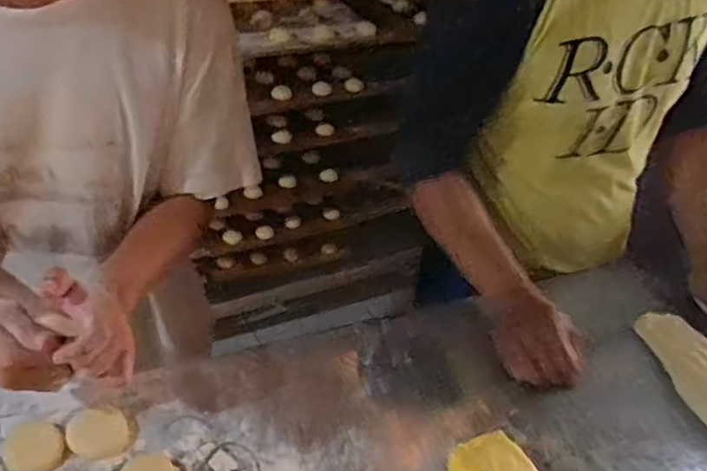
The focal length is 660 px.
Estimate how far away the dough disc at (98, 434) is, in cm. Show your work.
Edges: (65, 434), (133, 434)
Actual size ≈ 7.4 cm
Size in pixels = 133 − 65 = 68 px
Distance = focal length × actual size / size in pixels = 660 × 7.4 / 68 = 71.8 cm
